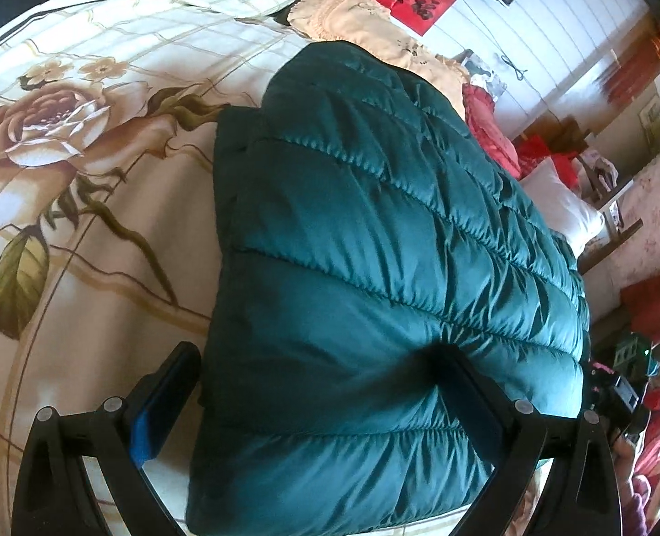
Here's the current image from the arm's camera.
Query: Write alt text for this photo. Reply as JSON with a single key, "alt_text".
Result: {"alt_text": "Two black gripper jaws reach toward a folded, dark teal padded item lying on a cream floral cloth in a cluttered room."}
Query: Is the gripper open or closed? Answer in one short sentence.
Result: The gripper is open, with its two jaws spread wide apart.
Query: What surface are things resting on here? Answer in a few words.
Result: A cream, flower-patterned cloth
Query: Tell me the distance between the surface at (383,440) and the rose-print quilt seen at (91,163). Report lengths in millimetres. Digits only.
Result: 205
